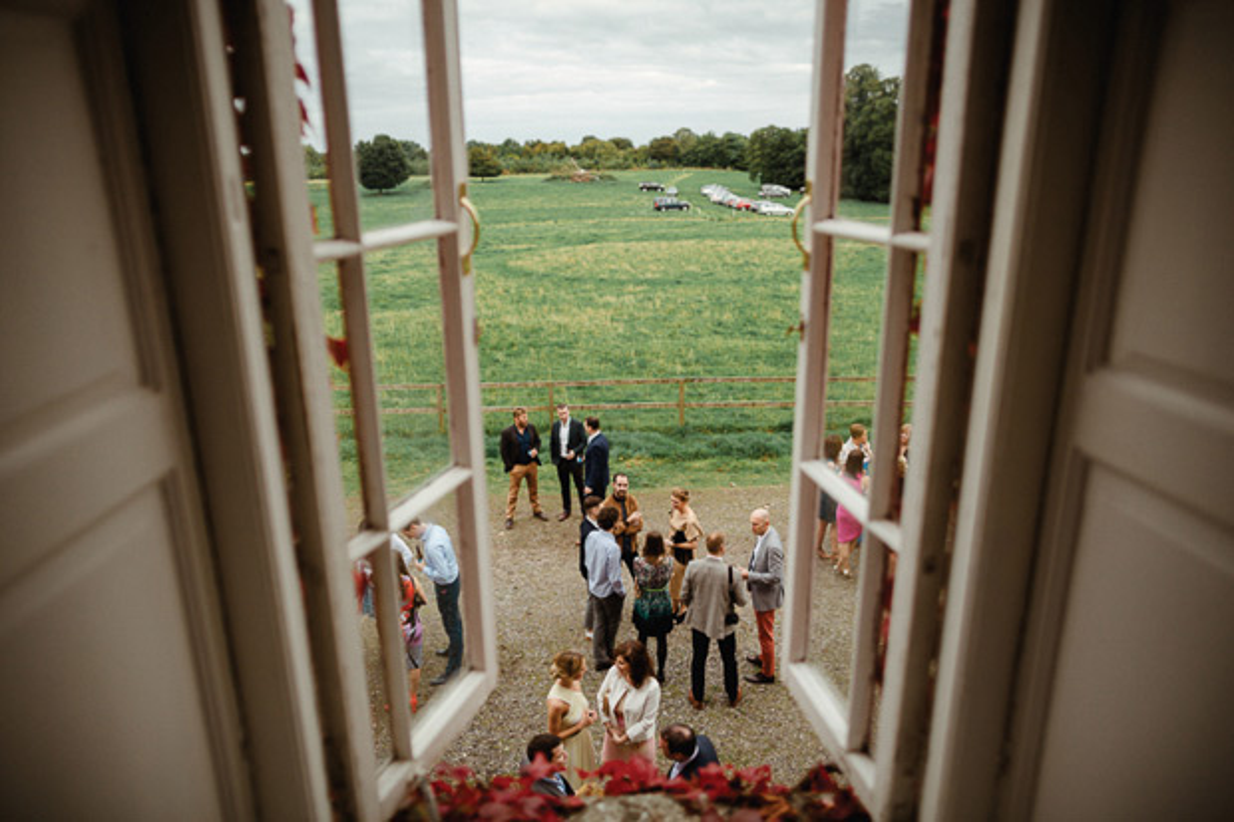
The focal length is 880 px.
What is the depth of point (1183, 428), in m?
1.153
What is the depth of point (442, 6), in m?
1.540
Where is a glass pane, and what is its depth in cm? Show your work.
Pixel: (409, 365)
Opposite edges: (403, 247), (414, 488)
Size in pixels = sqrt((414 - 403)^2 + (488 - 247)^2) = 241 px
Physical size ≈ 43.0 cm
Depth = focal length * physical size / size in pixels = 880 * 43.0 / 241 = 157.0 cm
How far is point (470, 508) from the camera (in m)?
1.692
